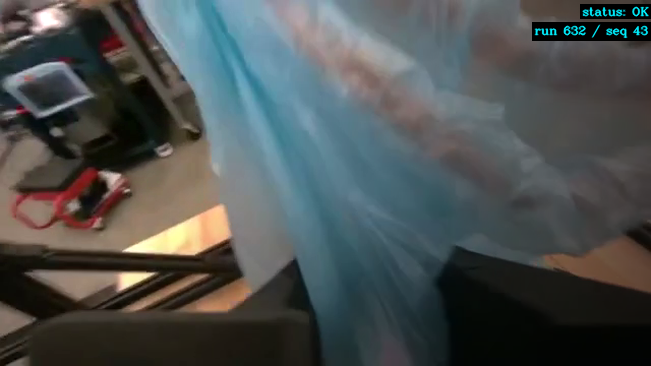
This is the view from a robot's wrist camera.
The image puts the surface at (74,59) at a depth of 173 centimeters.
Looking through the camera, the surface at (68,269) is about 40 centimeters away.
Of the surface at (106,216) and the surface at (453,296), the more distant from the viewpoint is the surface at (106,216).
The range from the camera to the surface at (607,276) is 40 centimeters.
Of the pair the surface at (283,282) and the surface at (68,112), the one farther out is the surface at (68,112).
